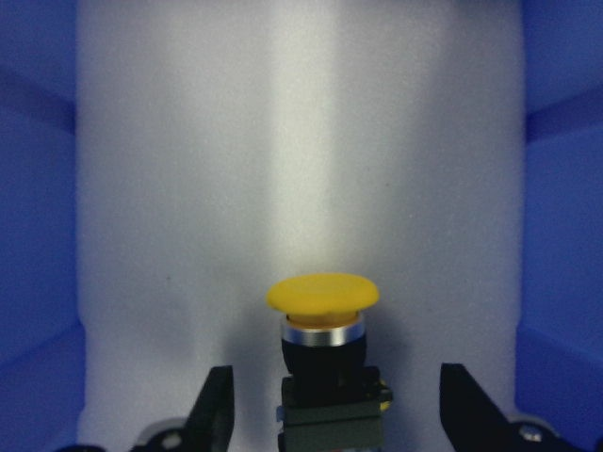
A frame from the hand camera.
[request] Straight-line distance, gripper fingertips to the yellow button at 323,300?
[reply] The yellow button at 323,300 lies roughly 3.6 cm from the fingertips.
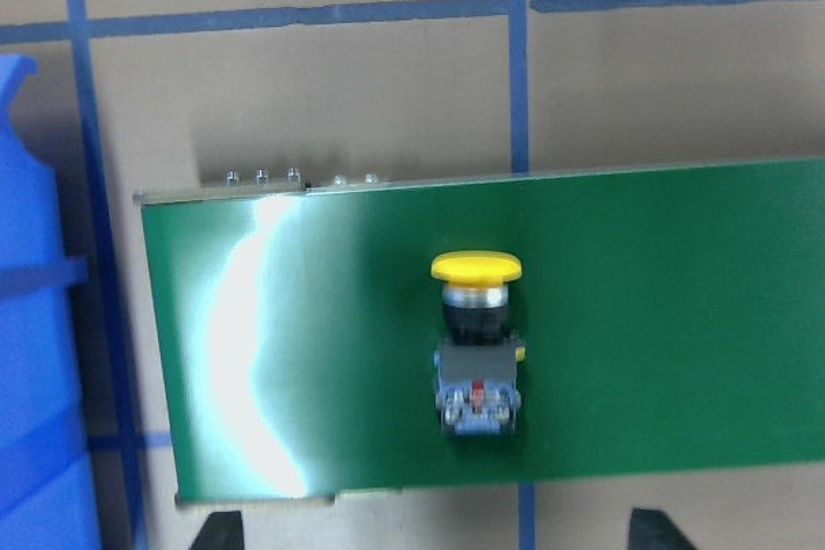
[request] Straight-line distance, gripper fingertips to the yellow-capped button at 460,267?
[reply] The yellow-capped button at 460,267 lies roughly 14.9 cm from the fingertips.
